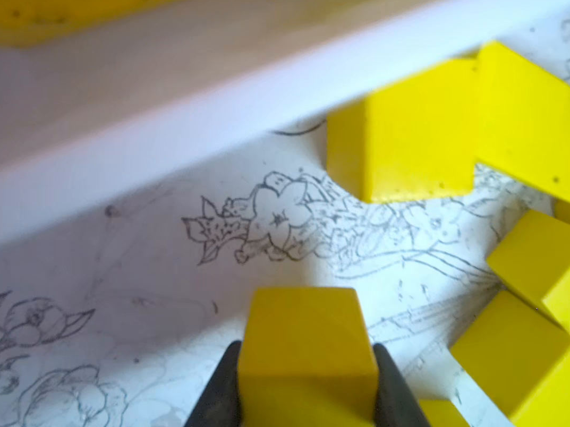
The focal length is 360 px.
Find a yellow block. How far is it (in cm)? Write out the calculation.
Location: (306, 365)
Opposite edges: (238, 387), (377, 384)
Apparent size = sqrt((377 - 238)^2 + (387 - 384)^2) = 139 px
True size: about 2.8 cm
Distance from the camera = focal length * true size / apparent size = 360 * 2.8 / 139 = 7.3 cm
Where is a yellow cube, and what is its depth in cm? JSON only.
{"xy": [550, 262], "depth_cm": 11.1}
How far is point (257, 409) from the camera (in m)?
0.072
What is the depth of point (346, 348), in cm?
8.0
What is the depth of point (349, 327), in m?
0.085
